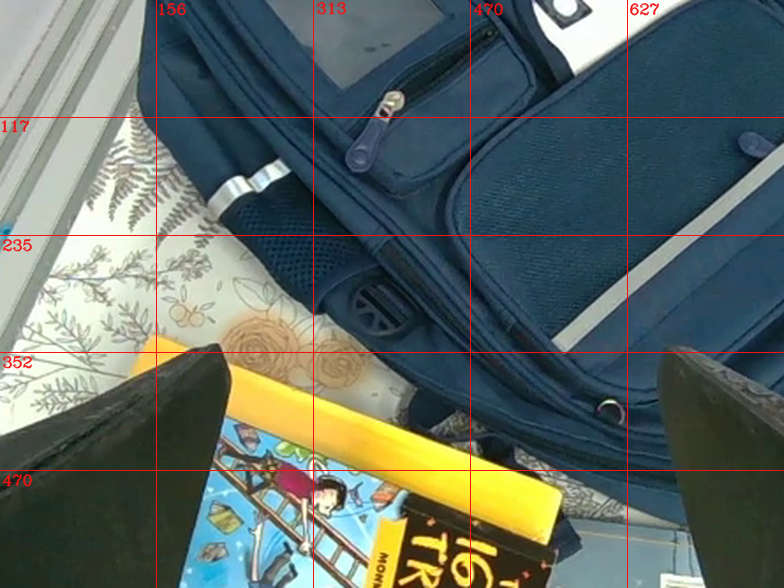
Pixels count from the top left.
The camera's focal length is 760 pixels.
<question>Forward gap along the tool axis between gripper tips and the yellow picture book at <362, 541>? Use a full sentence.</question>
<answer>Only counting the approach direction, the yellow picture book at <362, 541> is forward of the fingertip plane by 3.6 cm.</answer>
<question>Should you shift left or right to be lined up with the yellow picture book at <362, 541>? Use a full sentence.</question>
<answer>The lateral correction needed for the yellow picture book at <362, 541> is to the left.</answer>
